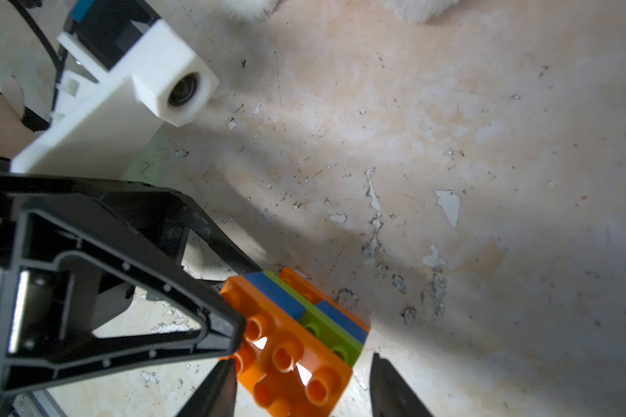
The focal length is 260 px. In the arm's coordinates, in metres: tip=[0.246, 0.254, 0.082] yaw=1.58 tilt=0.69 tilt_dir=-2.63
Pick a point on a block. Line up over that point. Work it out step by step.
Block: pixel (294, 341)
Going straight down, the gripper lands at: (297, 371)
Gap right in the picture ≈ -0.001 m
Gap up in the picture ≈ 0.010 m
Picture right, in the arm's axes = (cos(yaw), sin(yaw)) = (cos(1.58), sin(1.58)) = (-0.009, 1.000)
Picture up, in the arm's axes = (-sin(yaw), cos(yaw)) = (-1.000, -0.009)
Move = gap right · picture right + gap up · picture up = -0.001 · (-0.009, 1.000) + 0.010 · (-1.000, -0.009) = (-0.010, -0.001) m
Goal = tip + move = (0.246, 0.254) + (-0.010, -0.001) = (0.236, 0.253) m
Length of the move = √((-0.010)² + (-0.001)²) = 0.010 m
Lined up before the move (within 0.02 m)? 0.010 < 0.02, so yes
